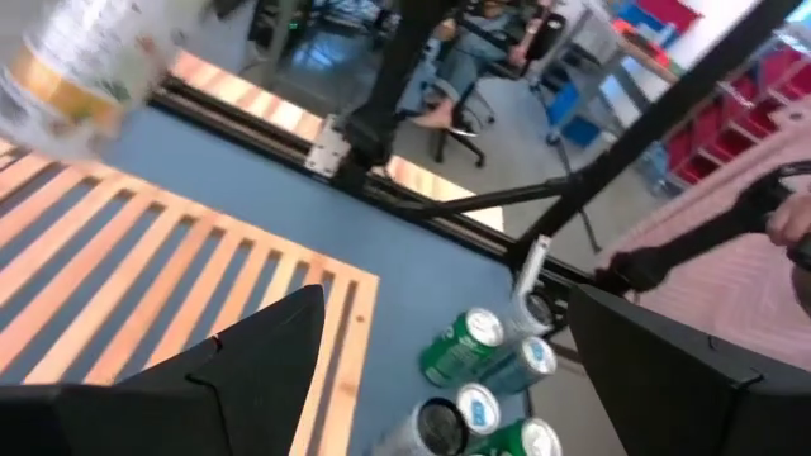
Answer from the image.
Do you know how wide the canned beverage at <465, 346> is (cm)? 6.1 cm
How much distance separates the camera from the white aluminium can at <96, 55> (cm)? 22.3 cm
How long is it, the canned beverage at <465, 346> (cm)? 13.2 cm
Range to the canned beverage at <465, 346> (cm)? 51.9 cm
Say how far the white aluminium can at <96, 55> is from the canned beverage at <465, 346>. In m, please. 0.453 m
